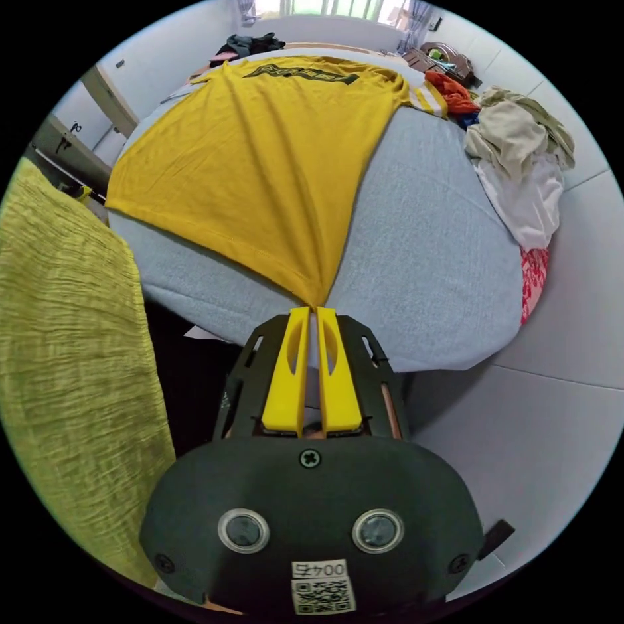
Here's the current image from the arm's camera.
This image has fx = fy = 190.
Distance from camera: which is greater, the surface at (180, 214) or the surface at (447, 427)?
surface at (447, 427)
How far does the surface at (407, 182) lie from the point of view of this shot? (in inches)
8.8
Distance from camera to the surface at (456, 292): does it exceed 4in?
Yes.
